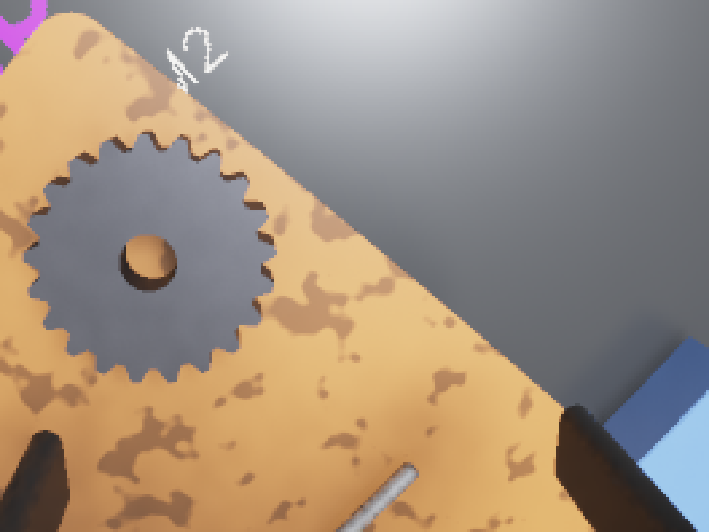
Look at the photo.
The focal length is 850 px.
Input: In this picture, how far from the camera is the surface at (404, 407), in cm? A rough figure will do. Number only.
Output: 21
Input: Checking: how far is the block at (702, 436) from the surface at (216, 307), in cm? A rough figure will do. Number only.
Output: 12
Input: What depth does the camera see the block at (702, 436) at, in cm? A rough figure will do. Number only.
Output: 20
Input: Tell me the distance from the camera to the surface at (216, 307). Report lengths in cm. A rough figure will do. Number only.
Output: 18
